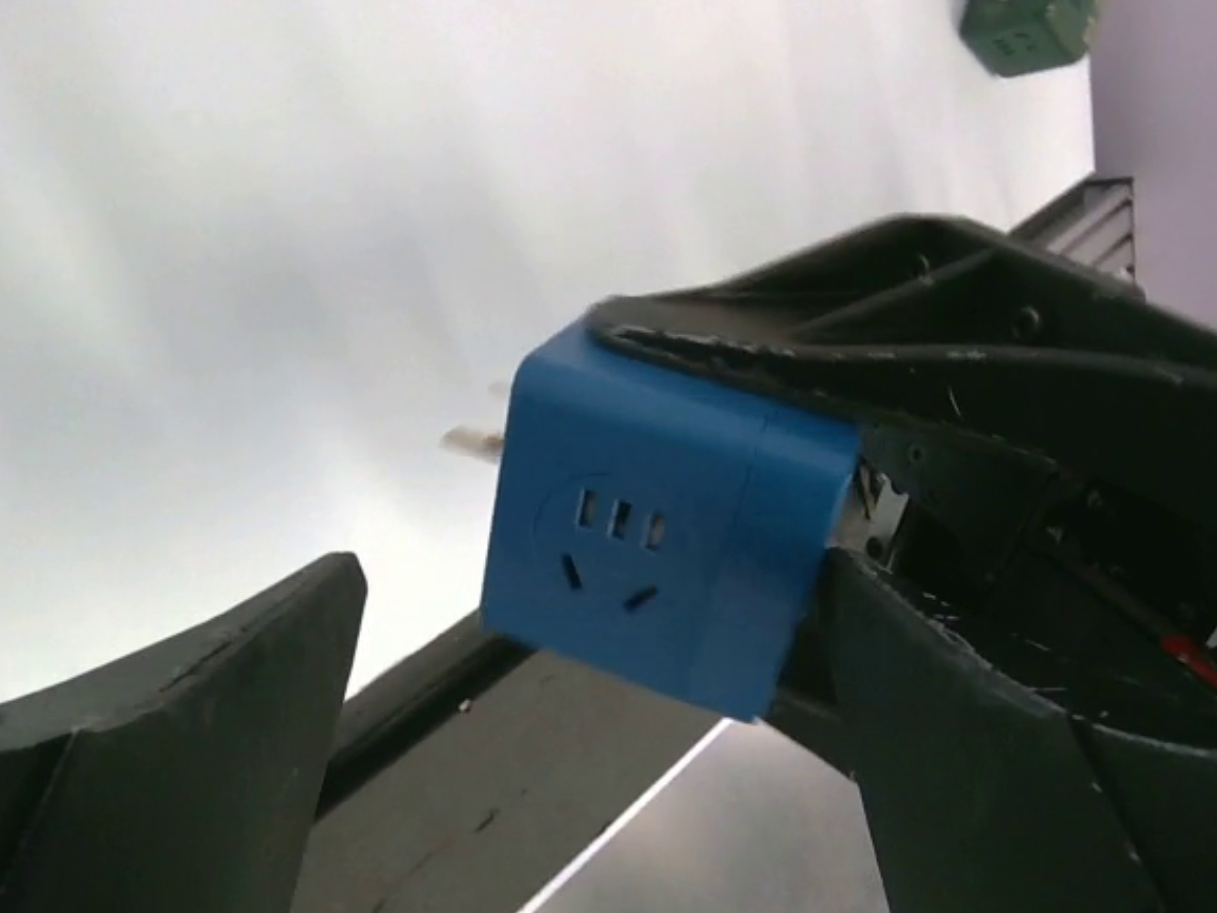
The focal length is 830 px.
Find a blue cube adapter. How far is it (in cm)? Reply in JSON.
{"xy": [669, 501], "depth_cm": 13.6}
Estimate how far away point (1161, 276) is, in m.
0.71
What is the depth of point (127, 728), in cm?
7.4
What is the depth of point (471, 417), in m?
0.35
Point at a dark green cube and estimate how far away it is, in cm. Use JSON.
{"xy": [1030, 22], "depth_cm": 48.9}
